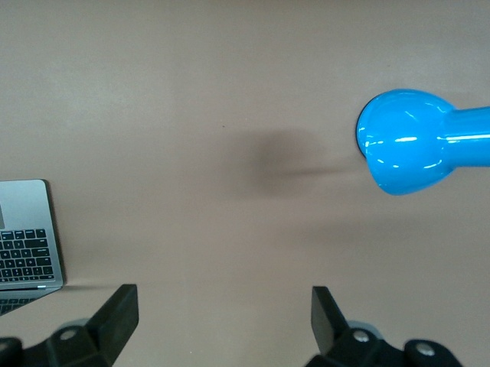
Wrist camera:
gripper-frame in-plane TCP move to the blue desk lamp near (405, 142): right 0.173 metres and up 0.086 metres
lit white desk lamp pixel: no lit white desk lamp in view
